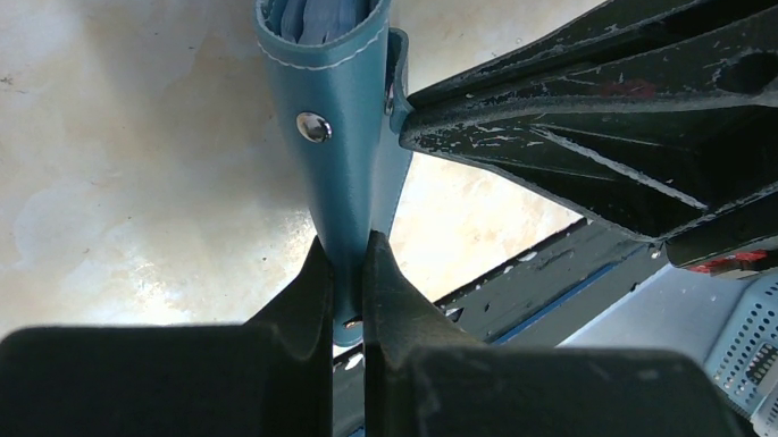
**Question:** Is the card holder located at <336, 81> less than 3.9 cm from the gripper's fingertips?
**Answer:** no

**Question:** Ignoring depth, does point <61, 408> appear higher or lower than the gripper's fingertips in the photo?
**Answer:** lower

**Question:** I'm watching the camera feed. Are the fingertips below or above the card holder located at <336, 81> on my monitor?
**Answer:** below

